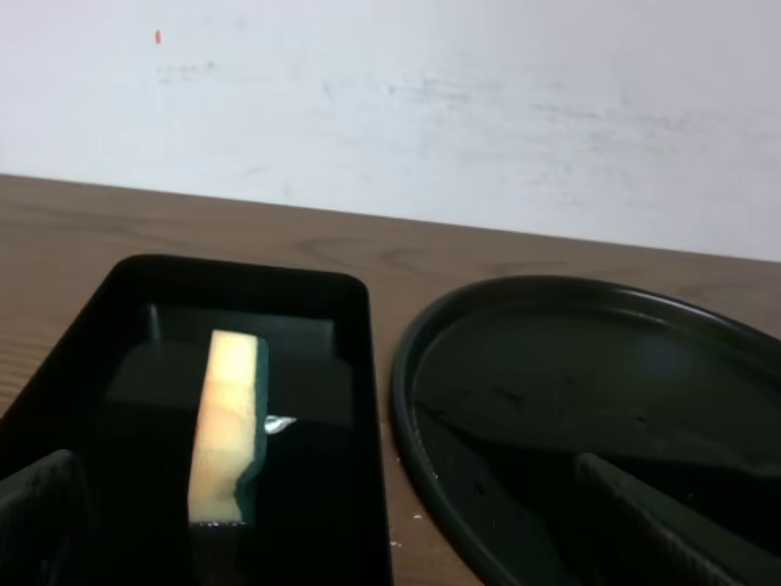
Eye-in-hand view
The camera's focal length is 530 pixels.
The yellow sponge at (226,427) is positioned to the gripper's left.
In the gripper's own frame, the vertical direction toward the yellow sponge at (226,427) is down.
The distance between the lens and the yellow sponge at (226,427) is 0.25 metres.
